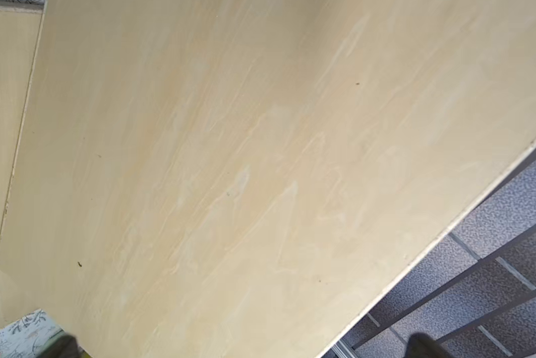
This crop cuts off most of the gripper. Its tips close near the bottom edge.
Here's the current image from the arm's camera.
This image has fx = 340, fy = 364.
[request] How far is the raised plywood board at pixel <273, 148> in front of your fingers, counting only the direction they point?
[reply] 12.0 cm.
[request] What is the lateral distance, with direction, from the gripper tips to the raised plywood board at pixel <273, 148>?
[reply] 2.1 cm right.
